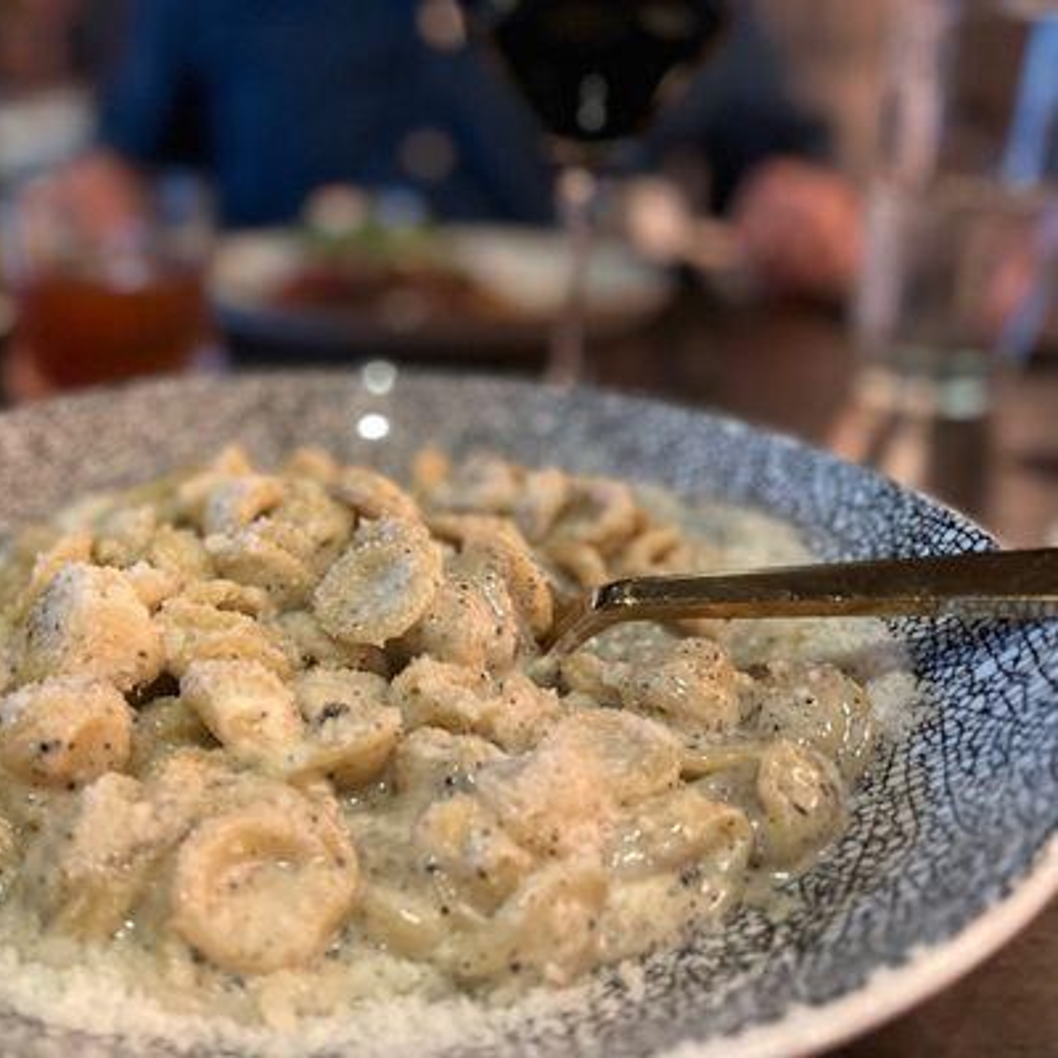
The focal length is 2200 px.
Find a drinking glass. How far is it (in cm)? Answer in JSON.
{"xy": [104, 284], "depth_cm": 100.3}
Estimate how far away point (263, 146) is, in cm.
149.3
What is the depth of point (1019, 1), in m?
0.998
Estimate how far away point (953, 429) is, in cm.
96.3
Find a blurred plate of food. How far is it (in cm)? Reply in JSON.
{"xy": [424, 286], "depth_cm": 111.6}
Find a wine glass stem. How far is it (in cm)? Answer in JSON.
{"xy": [575, 279], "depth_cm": 94.6}
